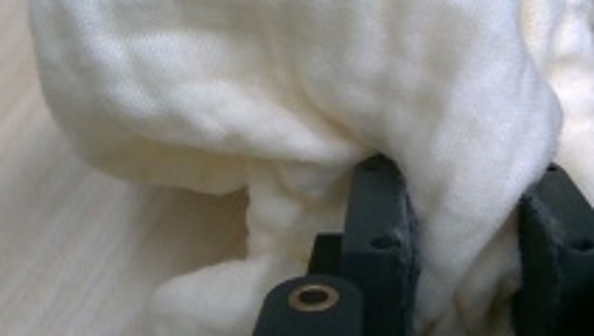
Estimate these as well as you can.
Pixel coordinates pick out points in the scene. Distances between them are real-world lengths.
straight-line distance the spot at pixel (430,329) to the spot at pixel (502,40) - 44 mm
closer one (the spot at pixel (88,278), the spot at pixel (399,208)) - the spot at pixel (399,208)
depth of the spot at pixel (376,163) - 95 mm
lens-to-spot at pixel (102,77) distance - 93 mm
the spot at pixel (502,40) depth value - 81 mm
